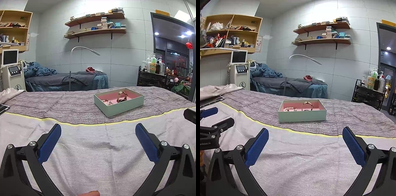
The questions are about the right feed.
1. Estimate how far the grey striped blanket at pixel (x=351, y=119) lies from the mint-green jewelry box at pixel (x=302, y=115) in the physical scene.
A) 8.9 inches
B) 12.6 inches
C) 17.8 inches
D) 25.2 inches
A
2. In this picture, how far from the camera is the spot at (x=246, y=75)?
A) 58.7 inches
B) 13.1 inches
C) 6.2 inches
D) 27.7 inches
A
3. How far is the mint-green jewelry box at pixel (x=302, y=115) from where the picture was taken?
A) 29.1 inches
B) 7.2 inches
C) 14.5 inches
D) 58.5 inches
C
4. What distance is the grey striped blanket at pixel (x=351, y=119) from the camera at?
A) 29.6 inches
B) 14.3 inches
B
5. how far away is the spot at (x=314, y=45) from the camera in this shot
A) 63.3 inches
B) 38.5 inches
C) 170.6 inches
D) 103.9 inches
A
6. What depth does the camera see the spot at (x=262, y=158) at?
A) 2.0 inches
B) 3.7 inches
C) 7.1 inches
D) 1.0 inches
C
7. Could you figure out which of the spot at (x=229, y=105) and the spot at (x=293, y=179) is farther away?
A) the spot at (x=293, y=179)
B) the spot at (x=229, y=105)
B
8. Tell me the distance from the camera to the spot at (x=281, y=32).
A) 41.2 inches
B) 87.0 inches
B
